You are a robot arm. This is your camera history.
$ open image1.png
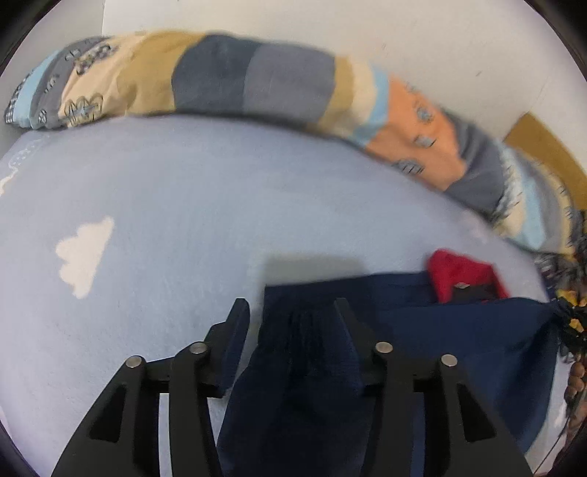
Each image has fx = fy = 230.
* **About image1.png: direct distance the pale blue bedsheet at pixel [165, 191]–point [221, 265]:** 0.103 m
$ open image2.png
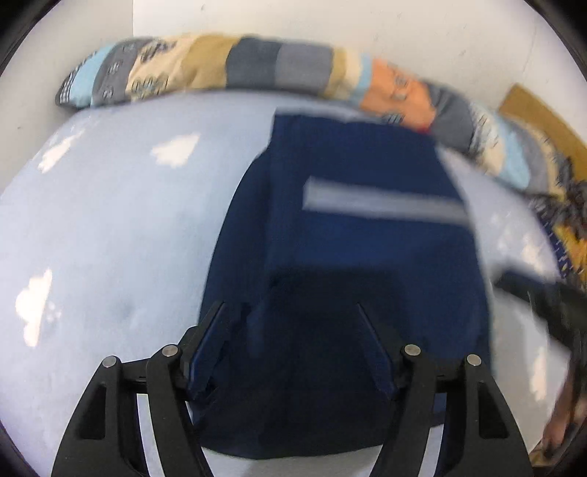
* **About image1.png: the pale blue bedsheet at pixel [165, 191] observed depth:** 0.195 m
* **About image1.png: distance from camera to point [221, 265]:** 0.170 m
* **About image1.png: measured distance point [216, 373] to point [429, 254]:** 0.263 m
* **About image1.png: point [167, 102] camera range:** 0.242 m
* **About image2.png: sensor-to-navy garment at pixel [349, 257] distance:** 0.173 m
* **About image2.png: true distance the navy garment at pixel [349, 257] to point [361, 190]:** 0.073 m
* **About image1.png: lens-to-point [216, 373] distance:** 0.065 m
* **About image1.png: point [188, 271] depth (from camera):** 0.160 m
